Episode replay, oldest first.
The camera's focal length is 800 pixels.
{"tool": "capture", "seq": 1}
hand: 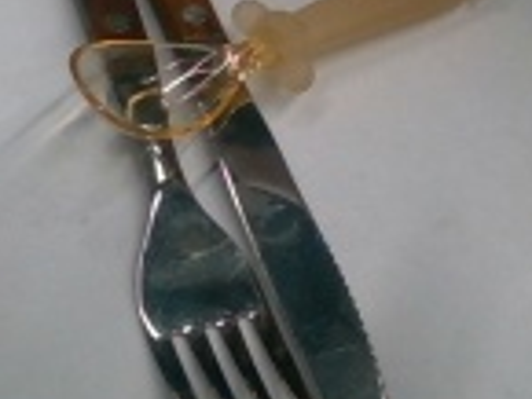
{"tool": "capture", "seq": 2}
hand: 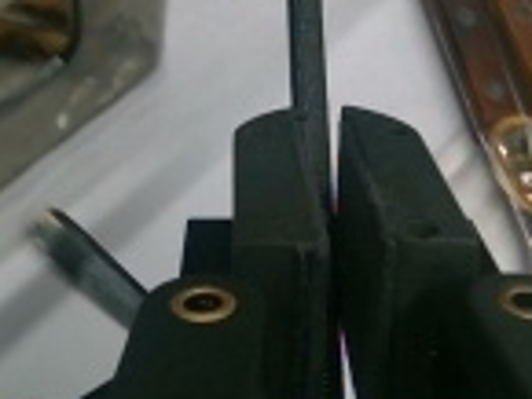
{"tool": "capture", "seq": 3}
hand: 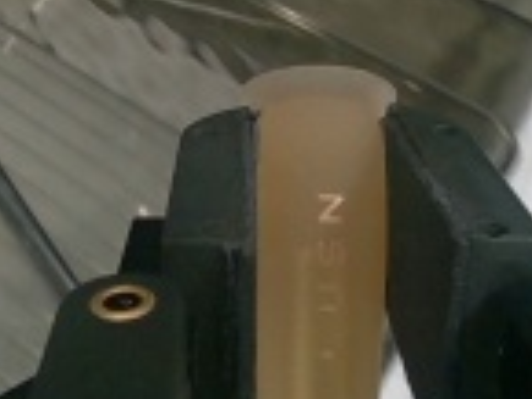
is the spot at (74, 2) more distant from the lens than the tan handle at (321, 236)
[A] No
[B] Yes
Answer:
[B]
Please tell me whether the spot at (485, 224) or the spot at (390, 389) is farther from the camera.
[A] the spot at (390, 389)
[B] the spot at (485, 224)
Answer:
[A]
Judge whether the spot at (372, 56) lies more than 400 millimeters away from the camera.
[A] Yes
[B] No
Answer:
[B]
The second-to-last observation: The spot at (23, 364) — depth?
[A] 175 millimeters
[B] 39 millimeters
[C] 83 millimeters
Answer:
[A]
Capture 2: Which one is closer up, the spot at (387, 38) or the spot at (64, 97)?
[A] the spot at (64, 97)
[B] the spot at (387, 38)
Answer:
[A]
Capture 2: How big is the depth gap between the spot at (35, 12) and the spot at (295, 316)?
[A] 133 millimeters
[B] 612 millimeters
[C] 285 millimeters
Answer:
[A]
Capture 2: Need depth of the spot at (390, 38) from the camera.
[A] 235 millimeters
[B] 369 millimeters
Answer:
[A]
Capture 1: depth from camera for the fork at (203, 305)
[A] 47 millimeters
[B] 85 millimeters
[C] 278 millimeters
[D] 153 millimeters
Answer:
[D]
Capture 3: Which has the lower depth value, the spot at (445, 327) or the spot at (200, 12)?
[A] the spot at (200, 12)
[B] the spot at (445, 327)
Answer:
[B]
